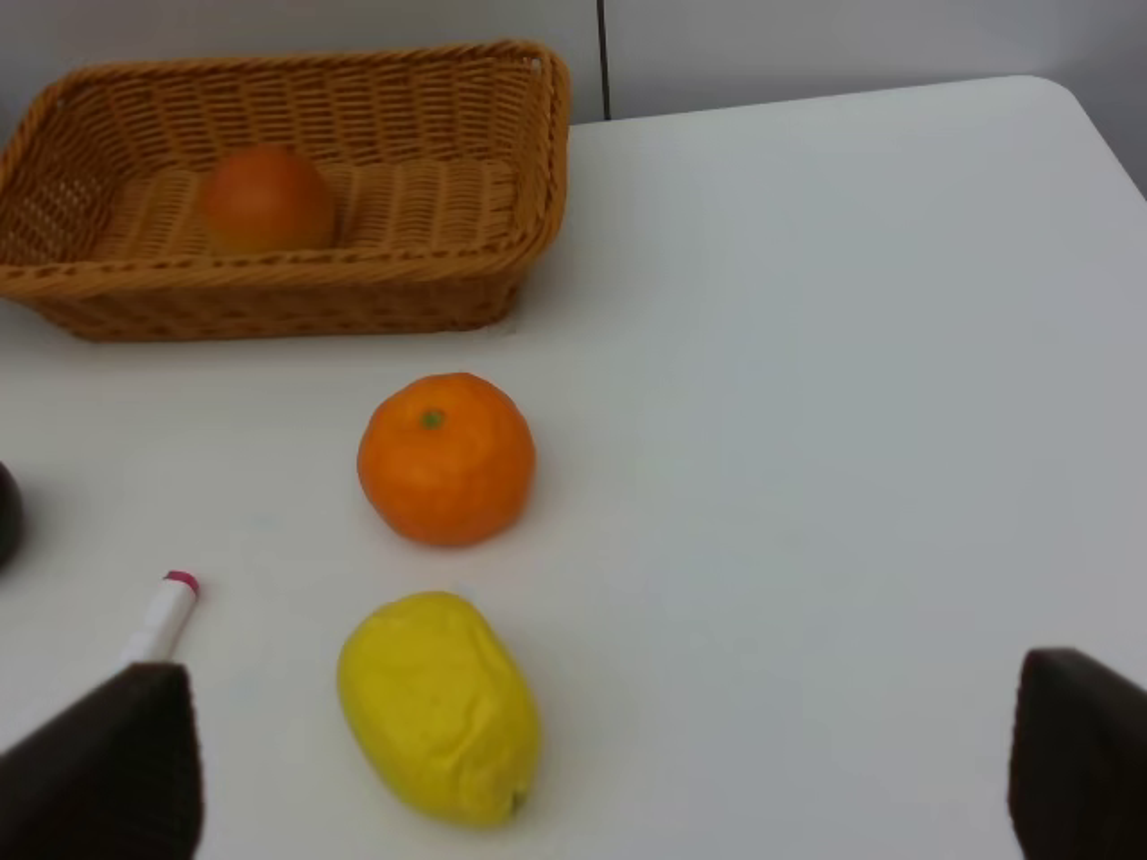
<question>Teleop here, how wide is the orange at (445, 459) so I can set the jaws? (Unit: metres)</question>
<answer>~0.069 metres</answer>
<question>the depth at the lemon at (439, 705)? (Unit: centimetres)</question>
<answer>~34.6 centimetres</answer>
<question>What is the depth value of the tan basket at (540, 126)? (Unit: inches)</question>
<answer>~22.4 inches</answer>
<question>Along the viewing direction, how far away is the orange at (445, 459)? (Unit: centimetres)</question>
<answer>~41.6 centimetres</answer>
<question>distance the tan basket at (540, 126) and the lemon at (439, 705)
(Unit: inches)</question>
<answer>~13.2 inches</answer>
